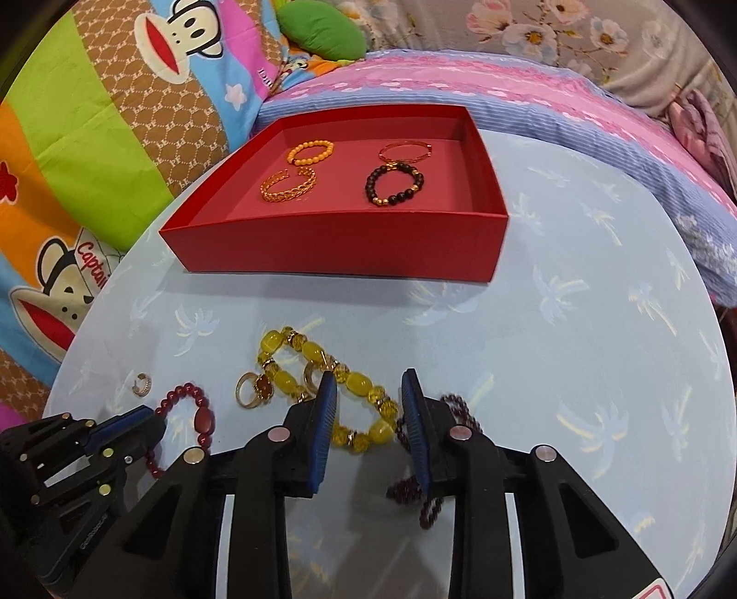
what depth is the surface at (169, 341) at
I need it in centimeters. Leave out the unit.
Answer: 17.4
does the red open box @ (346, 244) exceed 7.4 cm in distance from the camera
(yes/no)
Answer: Yes.
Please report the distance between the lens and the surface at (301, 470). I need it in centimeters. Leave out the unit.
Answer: 6.5
